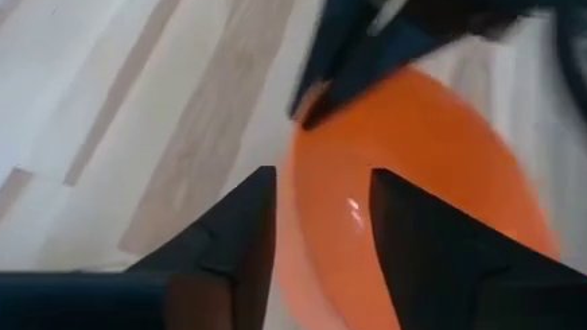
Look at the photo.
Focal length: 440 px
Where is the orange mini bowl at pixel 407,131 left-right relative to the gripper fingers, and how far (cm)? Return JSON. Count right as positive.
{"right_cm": 4}

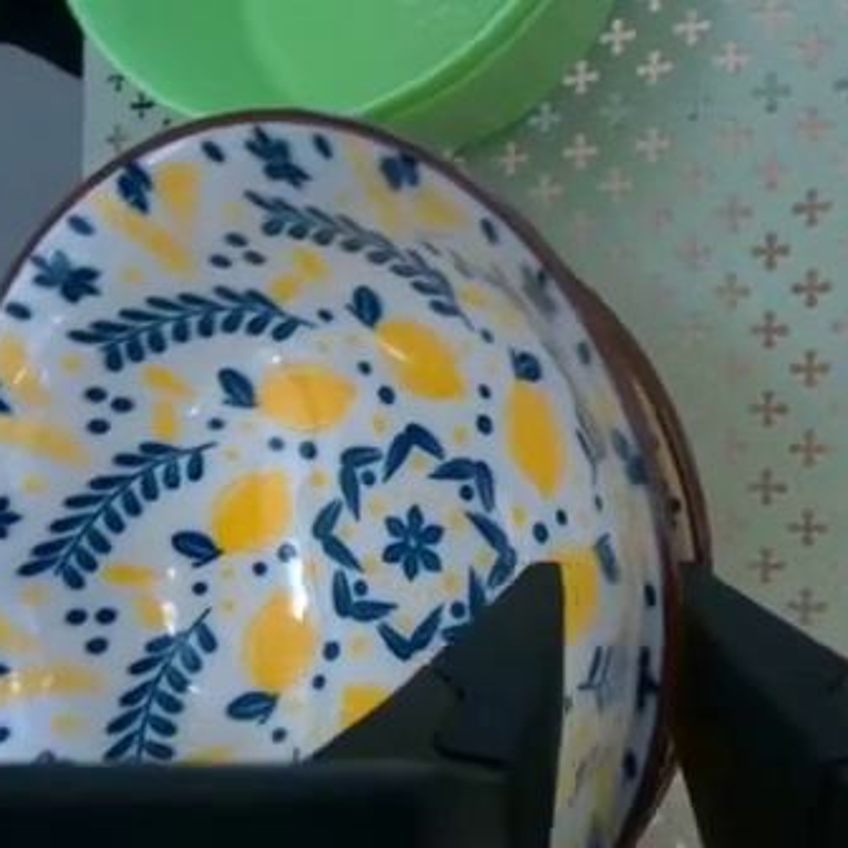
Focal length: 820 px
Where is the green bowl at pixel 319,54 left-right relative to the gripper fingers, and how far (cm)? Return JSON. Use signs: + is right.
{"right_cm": -6}

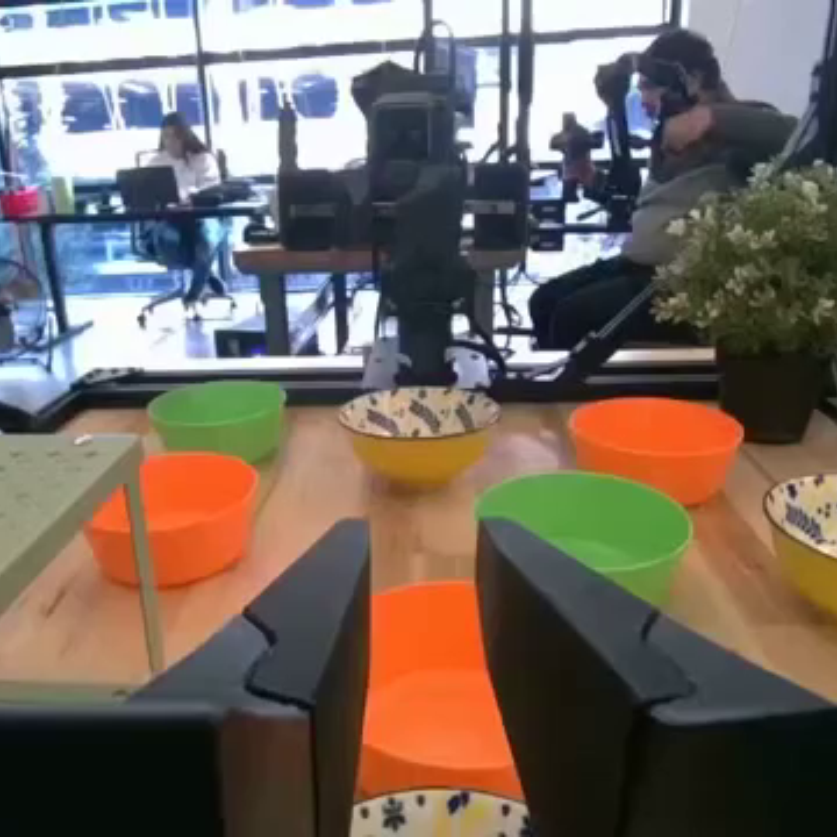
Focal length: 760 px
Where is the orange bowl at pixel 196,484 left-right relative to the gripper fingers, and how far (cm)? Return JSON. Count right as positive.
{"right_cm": -13}

